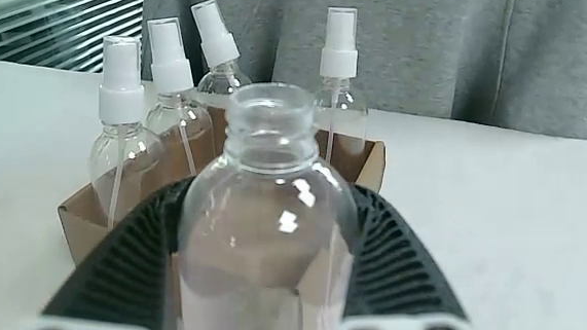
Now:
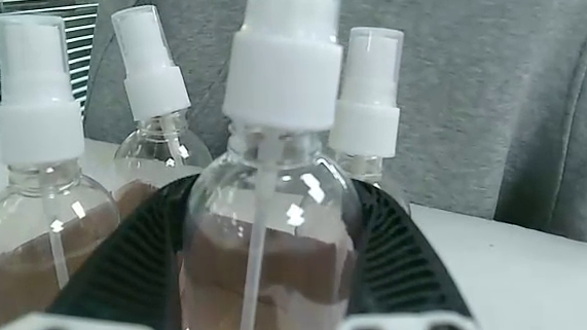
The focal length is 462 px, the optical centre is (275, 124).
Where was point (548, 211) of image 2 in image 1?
[490, 111]
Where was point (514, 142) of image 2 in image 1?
[462, 64]
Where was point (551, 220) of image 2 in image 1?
[491, 117]
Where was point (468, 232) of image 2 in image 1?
[428, 131]
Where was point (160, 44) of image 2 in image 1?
[220, 22]
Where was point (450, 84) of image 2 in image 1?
[412, 26]
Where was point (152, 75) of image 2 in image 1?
[218, 41]
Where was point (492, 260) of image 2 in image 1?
[442, 147]
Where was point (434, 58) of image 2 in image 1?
[399, 8]
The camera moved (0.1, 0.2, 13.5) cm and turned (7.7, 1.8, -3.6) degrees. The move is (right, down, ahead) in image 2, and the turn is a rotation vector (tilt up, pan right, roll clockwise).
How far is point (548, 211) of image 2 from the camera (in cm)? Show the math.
Match in image 1: (490, 111)
Lens distortion: small
Without the rotation = (490, 111) rotated by (-7.7, -1.8, 3.6) degrees = (472, 186)
Shift in x = 472 - 548 = -76 px
Pixels from centre = 472 - 275 = 197 px
Depth = (focal length * move right - pixels from centre * move ahead) / shift = (462 * 0.1 - 197 * 13.5) / (-76) = (46.2 - 2659.5) / (-76) = -2613.3 / (-76) = 34.4 cm
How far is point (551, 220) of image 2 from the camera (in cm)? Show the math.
Match in image 1: (491, 117)
Lens distortion: small
Without the rotation = (491, 117) rotated by (-7.7, -1.8, 3.6) degrees = (473, 192)
Shift in x = 473 - 551 = -78 px
Pixels from centre = 473 - 275 = 198 px
Depth = (focal length * move right - pixels from centre * move ahead) / shift = (462 * 0.1 - 198 * 13.5) / (-78) = (46.2 - 2673) / (-78) = -2626.8 / (-78) = 33.7 cm
